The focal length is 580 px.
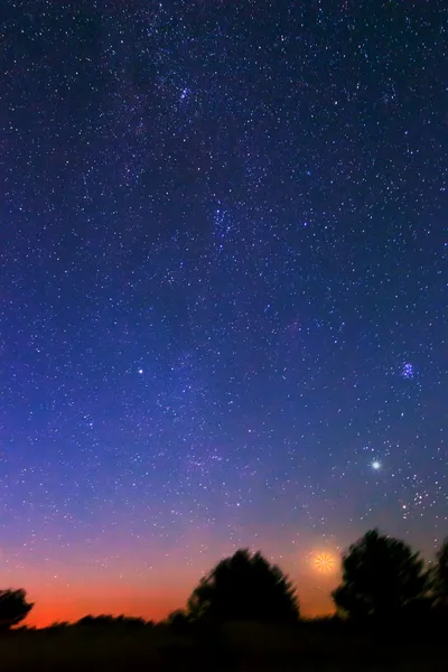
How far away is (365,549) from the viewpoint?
4194 centimetres

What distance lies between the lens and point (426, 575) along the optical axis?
123 ft

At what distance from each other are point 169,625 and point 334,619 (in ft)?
26.6

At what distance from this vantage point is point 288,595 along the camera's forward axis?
44312mm

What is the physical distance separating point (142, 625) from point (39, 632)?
18.0ft

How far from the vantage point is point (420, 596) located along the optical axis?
3700cm

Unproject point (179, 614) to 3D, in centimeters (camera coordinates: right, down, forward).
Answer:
(-317, 1991, 4116)

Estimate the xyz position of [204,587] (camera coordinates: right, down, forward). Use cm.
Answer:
(-156, 1997, 4569)

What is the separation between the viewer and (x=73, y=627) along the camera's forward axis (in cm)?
3108

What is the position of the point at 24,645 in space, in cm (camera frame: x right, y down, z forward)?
(-812, 1257, 2336)

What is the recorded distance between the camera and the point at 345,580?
4116 cm

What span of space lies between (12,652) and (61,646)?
1.71 meters

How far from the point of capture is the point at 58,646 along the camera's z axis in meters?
21.8

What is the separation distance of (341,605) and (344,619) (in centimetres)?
1299

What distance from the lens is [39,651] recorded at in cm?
2078

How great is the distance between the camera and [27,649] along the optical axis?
21953 mm
